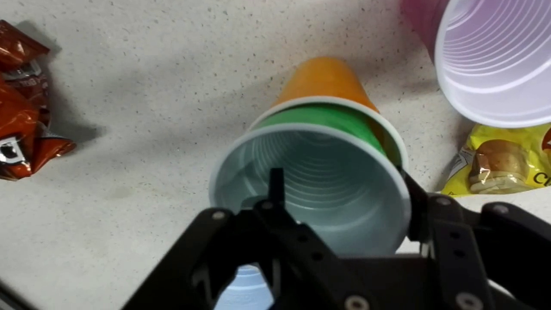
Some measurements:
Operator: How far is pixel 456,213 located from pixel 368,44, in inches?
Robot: Roughly 6.6 in in a straight line.
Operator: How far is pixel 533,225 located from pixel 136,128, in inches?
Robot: Roughly 11.6 in in a straight line.
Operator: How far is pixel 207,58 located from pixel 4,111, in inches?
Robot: Roughly 6.2 in in a straight line.
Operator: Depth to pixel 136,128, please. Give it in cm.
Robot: Close to 29.8 cm.
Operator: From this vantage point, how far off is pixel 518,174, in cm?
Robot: Pixel 518,174 sits about 25.1 cm away.
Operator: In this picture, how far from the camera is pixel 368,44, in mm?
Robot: The depth is 242 mm.
